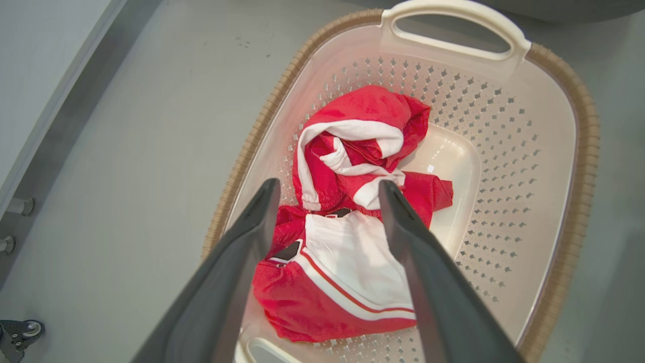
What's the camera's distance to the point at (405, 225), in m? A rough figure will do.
About 0.08 m from the camera.
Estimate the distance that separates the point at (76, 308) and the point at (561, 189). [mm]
~690 mm
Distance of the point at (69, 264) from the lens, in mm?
Approximately 428 mm.
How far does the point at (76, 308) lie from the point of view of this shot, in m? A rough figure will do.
The depth is 0.40 m.
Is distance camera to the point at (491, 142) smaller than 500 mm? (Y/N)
Y
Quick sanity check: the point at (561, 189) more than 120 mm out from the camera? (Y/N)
Y
